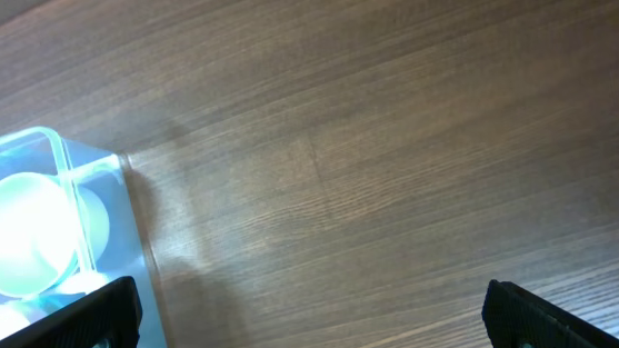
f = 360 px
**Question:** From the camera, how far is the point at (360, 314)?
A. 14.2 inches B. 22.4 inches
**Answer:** A. 14.2 inches

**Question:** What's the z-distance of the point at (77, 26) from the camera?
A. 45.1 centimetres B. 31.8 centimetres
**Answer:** A. 45.1 centimetres

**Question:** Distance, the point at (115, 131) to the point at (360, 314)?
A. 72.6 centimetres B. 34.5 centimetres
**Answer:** B. 34.5 centimetres

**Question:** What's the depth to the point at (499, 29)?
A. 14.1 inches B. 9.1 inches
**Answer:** A. 14.1 inches

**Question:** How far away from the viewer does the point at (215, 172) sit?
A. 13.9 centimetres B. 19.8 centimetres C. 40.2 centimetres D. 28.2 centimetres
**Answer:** C. 40.2 centimetres

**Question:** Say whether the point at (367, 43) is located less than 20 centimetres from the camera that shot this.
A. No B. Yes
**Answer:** A. No

